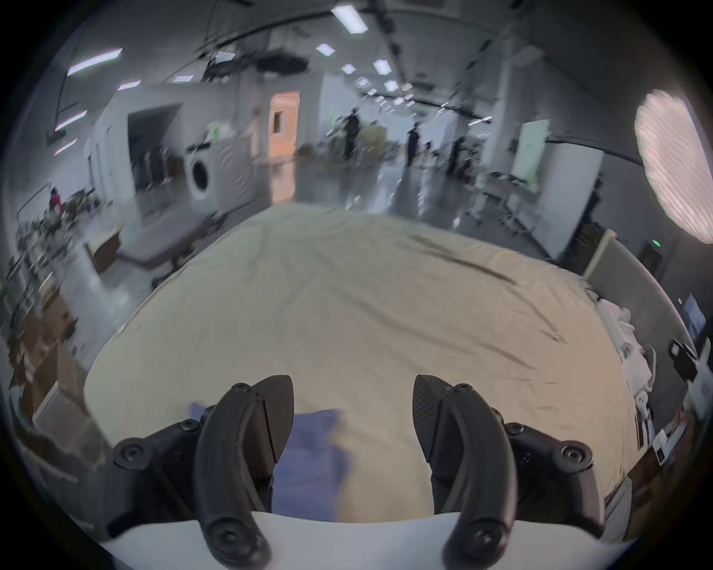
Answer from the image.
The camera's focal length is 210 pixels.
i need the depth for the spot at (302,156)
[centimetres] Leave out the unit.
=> 589.7
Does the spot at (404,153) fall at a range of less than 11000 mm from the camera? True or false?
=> True.
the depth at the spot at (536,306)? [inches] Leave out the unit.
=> 22.1
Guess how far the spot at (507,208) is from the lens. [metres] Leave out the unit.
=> 3.763
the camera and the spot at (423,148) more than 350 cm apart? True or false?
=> True.
